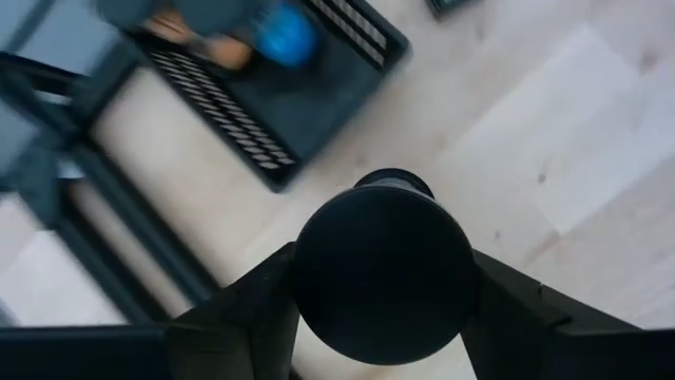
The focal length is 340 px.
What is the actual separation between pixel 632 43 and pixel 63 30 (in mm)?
410

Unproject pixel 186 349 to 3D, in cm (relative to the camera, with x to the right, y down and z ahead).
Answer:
(-1.9, 1.9, 4.1)

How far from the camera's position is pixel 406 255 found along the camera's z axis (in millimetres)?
82

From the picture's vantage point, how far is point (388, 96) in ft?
0.752

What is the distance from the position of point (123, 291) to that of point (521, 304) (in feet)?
0.926

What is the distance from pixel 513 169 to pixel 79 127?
32.0 centimetres

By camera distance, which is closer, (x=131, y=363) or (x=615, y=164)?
(x=131, y=363)

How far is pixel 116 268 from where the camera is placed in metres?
0.262

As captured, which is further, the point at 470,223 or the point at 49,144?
the point at 49,144

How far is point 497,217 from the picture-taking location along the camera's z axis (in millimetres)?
223

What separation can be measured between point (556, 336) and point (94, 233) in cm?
31.5

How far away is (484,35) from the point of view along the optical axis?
0.215 m

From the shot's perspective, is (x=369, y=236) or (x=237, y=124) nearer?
(x=369, y=236)

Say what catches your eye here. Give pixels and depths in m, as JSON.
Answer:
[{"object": "black tray", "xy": [276, 102], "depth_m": 0.243}]

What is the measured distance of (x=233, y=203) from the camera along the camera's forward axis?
10.09 inches

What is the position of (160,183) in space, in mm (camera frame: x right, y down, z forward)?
(-141, -8, 267)

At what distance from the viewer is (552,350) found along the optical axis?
0.191ft

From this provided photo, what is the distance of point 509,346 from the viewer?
7.1 cm
